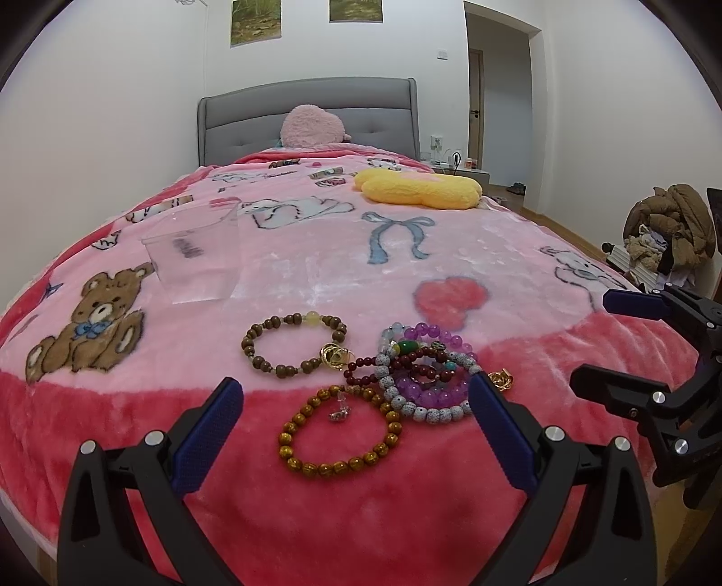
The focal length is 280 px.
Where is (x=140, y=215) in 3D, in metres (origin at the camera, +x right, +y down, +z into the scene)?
(-0.600, -0.243, 0.563)

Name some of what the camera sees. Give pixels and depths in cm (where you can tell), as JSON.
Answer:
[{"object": "gold ring", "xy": [333, 356]}, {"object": "pink cartoon-print blanket", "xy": [316, 271], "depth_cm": 29.6}, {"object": "golden-brown tiger-eye bead bracelet", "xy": [339, 433]}]

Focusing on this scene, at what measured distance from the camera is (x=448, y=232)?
0.394 metres

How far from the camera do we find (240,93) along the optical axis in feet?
4.660

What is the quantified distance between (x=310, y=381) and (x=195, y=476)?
0.113m

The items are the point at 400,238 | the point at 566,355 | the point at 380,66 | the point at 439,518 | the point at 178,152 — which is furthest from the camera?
the point at 380,66

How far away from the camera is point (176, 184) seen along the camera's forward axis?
102.3 centimetres

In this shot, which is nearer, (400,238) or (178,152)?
(400,238)

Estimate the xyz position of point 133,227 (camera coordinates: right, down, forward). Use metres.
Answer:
(-0.523, -0.176, 0.473)

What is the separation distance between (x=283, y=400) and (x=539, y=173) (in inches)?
113.88

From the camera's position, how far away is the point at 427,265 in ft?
0.996

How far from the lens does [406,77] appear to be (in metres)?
1.509

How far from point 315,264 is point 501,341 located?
208 mm

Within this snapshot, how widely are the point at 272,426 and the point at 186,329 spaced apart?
5.07 inches

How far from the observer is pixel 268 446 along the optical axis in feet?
0.429

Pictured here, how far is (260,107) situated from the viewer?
1.479 metres

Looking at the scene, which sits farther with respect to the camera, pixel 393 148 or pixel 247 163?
pixel 393 148

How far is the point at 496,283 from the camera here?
260 millimetres
